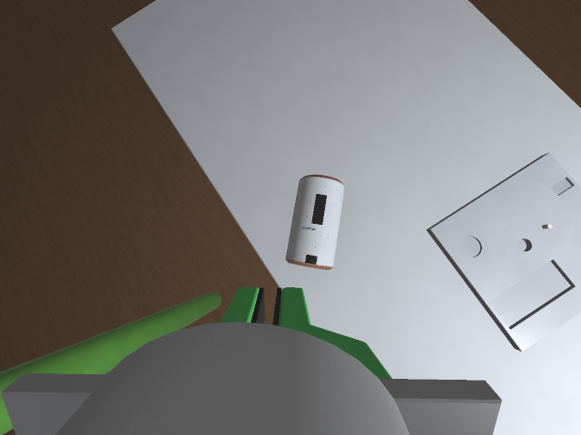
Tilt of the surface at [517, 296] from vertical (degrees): 90 degrees
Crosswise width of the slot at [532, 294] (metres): 0.042 meters
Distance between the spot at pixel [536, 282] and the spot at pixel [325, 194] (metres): 0.320 meters
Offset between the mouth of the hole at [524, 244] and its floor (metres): 0.008 meters
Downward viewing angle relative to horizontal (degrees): 80 degrees
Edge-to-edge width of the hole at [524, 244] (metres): 0.019 meters
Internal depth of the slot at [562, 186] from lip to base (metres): 0.004 meters
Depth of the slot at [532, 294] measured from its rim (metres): 0.006 meters
